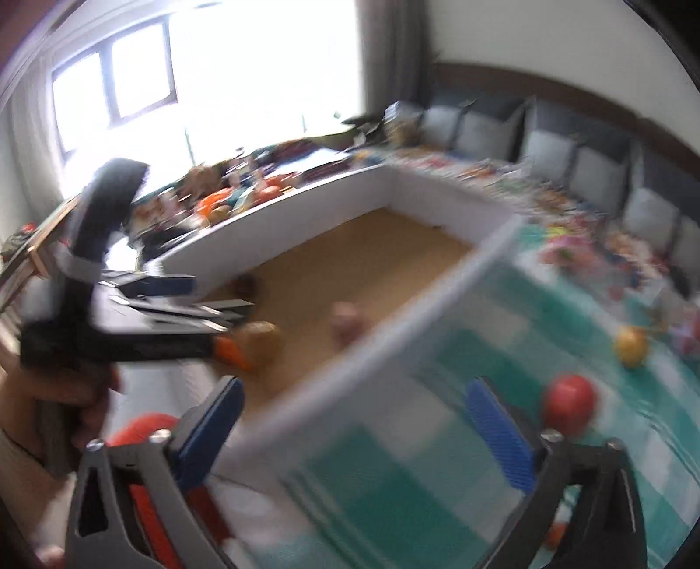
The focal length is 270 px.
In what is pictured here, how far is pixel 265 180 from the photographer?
687mm

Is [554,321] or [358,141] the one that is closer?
[554,321]

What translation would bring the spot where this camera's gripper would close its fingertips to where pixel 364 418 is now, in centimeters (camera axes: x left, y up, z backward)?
(-0.9, -7.7, -11.4)

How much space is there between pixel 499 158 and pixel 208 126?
116.40 inches

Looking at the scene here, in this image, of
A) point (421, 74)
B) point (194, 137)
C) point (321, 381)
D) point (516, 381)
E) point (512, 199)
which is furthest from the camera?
point (194, 137)

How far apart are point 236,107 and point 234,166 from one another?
2536 mm

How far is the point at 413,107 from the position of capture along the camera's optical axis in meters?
1.215

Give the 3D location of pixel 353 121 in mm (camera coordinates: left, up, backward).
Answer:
(5, 963, -1216)

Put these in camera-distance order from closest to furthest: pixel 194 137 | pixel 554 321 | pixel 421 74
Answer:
pixel 554 321, pixel 421 74, pixel 194 137

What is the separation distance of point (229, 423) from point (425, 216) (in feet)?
1.584

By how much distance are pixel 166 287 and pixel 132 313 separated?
0.071m

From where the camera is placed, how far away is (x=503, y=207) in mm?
352

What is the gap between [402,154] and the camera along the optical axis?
45.17 inches

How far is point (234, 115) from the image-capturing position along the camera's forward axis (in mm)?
2341

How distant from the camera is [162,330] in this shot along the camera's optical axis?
9.7cm

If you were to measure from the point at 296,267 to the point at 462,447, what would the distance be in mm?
331

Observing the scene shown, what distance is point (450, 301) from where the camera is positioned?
0.699 feet

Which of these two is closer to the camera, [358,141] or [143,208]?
[143,208]

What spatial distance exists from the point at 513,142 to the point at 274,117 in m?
2.771

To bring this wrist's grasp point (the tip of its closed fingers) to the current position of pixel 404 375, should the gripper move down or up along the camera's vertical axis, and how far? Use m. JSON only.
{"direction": "down", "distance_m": 0.042}

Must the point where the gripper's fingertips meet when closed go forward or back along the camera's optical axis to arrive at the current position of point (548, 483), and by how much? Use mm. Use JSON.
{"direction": "back", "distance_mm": 88}

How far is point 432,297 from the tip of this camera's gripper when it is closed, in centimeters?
11.5

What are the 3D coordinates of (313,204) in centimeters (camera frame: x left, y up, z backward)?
(6.7, 16.0, -42.4)

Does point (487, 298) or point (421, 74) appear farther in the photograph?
point (421, 74)

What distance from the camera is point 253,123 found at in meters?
2.529

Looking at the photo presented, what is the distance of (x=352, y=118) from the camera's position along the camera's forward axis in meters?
1.209

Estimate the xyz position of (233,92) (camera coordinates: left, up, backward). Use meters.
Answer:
(1.370, 2.377, -2.147)
